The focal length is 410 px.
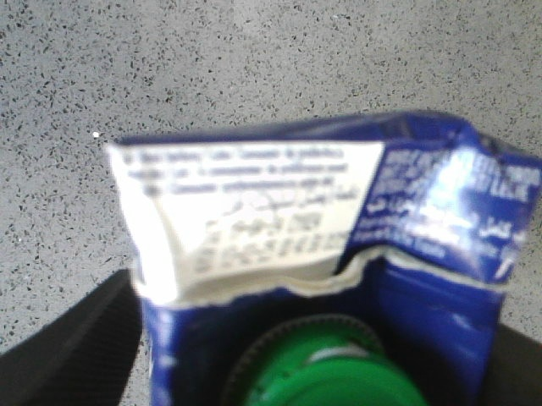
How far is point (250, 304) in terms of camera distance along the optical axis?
0.066m

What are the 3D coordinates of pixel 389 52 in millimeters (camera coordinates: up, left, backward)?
(92, -83, -293)

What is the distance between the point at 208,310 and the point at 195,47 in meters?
0.228

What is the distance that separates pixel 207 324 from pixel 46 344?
30mm

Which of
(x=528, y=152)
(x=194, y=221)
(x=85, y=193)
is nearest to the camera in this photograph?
(x=194, y=221)

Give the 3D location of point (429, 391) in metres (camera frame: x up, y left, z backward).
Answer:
(-0.037, -0.028, -0.075)

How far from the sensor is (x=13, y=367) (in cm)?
6.6

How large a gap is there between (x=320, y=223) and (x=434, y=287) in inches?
0.86

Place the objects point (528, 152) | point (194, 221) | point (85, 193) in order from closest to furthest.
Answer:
point (194, 221) < point (85, 193) < point (528, 152)

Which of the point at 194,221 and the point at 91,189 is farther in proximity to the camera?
the point at 91,189

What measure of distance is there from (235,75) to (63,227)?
0.138 meters

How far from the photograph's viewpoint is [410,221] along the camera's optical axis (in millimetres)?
73

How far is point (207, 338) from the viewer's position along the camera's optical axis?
0.215ft

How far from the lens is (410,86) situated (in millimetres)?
295

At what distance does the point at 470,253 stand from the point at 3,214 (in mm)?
247

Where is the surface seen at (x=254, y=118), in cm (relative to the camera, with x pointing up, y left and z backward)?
(4.3, 1.1, -26.9)

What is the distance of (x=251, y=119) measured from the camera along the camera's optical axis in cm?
26.9

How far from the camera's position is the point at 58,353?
70 mm

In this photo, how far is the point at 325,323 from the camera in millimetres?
71

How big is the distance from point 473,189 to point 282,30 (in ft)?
0.766

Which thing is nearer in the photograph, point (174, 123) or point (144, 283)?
point (144, 283)

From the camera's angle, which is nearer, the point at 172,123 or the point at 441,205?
the point at 441,205

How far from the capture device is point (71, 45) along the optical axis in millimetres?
246
